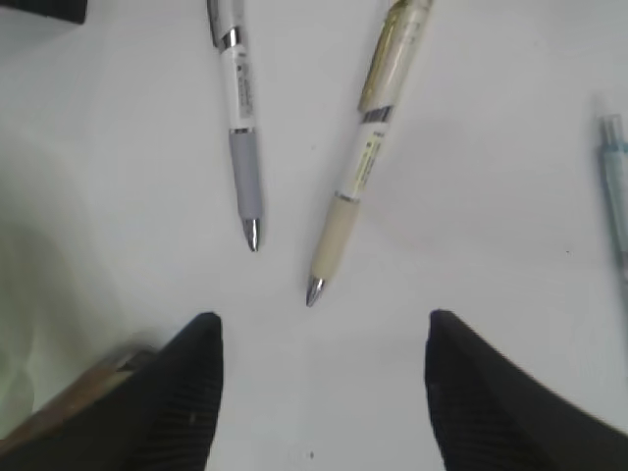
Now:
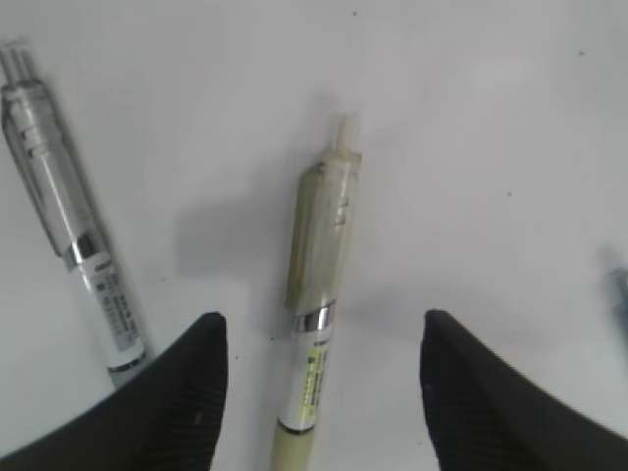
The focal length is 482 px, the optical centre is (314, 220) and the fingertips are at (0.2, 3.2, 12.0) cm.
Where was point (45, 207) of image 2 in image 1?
[216, 3]
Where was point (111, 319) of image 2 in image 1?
[240, 93]
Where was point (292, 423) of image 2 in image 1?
[346, 191]
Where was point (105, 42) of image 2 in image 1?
out of view
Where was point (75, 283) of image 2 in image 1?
[222, 62]
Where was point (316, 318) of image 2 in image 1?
[379, 114]
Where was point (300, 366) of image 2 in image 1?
[360, 148]
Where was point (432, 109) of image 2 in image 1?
out of view
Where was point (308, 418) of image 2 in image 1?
[358, 191]
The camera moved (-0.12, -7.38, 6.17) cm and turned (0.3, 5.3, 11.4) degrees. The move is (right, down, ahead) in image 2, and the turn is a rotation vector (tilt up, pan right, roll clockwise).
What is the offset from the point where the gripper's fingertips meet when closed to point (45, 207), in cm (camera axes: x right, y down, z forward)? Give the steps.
In image 1: (216, 3)
Lens distortion: small
Without the rotation = (216, 3) rotated by (-0.3, -5.3, -11.4) degrees = (127, 29)
Disparity in y = 29 - 207 = -178 px
Pixels from centre = 29 - 220 = -191 px
Depth = (focal length × move down - pixels from centre × move ahead) / disparity = (482 × (-7.38) - (-191) × 6.17) / (-178) = (-3557.16 - (-1178.47)) / (-178) = -2378.69 / (-178) = 13.4 cm
Right of the camera = (x - centre x) × depth / focal length = (45 - 314) × 13.4 / 482 = -7.5 cm
Down from the camera = (y - centre y) × depth / focal length = (207 - 220) × 13.4 / 482 = -0.4 cm
Offset = (right, down, depth) - fingertips = (-7.5, -0.4, 13.4) - (0.2, 3.2, 12.0) = (-7.7, -3.6, 1.4) cm
Would the fingertips close on that exact spot? no
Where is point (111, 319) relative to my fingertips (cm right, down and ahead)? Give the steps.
In image 1: (240, 93)
Lens distortion: small
Without the rotation = (240, 93) rotated by (-0.3, -5.3, -11.4) degrees = (170, 115)
Disparity in y = 115 - 319 = -204 px
Pixels from centre = 115 - 220 = -105 px
Depth = (focal length × move down - pixels from centre × move ahead) / disparity = (482 × (-7.38) - (-105) × 6.17) / (-204) = (-3557.16 - (-647.85)) / (-204) = -2909.31 / (-204) = 14.3 cm
Right of the camera = (x - centre x) × depth / focal length = (111 - 314) × 14.3 / 482 = -6.0 cm
Down from the camera = (y - centre y) × depth / focal length = (319 - 220) × 14.3 / 482 = 2.9 cm
Offset = (right, down, depth) - fingertips = (-6.0, 2.9, 14.3) - (0.2, 3.2, 12.0) = (-6.2, -0.3, 2.3) cm
Would the fingertips close on that exact spot? no
